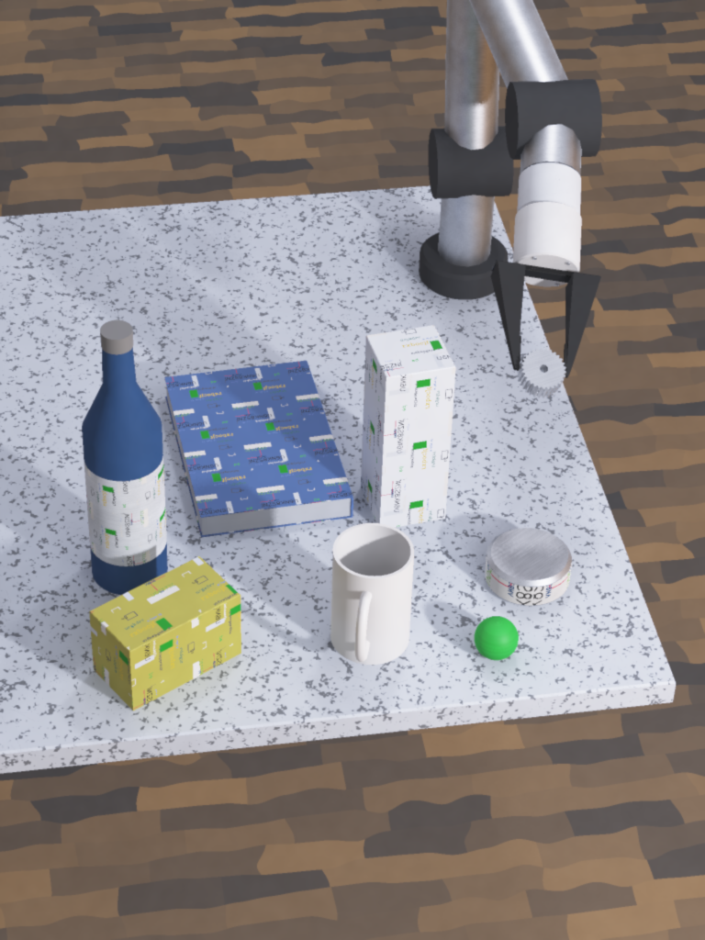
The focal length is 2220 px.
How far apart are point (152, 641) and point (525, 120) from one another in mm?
649

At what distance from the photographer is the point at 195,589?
82.58 inches

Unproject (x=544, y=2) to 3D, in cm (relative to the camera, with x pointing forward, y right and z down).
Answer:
(469.8, 40.6, -98.8)

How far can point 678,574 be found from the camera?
3.38 m

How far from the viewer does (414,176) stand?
4182 millimetres

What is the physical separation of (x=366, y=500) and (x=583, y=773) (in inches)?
35.21

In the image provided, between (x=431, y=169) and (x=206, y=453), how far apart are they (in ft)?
1.49

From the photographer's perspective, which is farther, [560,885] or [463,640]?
[560,885]

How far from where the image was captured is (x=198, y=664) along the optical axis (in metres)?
2.11

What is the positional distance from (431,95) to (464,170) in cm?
196.0

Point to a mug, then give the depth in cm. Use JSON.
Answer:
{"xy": [371, 593], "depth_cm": 207.8}

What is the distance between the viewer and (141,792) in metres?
3.02

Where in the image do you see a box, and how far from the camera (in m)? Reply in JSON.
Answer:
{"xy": [407, 426], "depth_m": 2.202}

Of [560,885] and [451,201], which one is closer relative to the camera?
[451,201]

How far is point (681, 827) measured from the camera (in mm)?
2998

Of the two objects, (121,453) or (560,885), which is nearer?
(121,453)

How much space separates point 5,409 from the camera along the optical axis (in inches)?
95.18

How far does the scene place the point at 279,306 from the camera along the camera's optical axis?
257.2 cm

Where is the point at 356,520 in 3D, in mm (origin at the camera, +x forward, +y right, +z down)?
(2295, 4, 53)
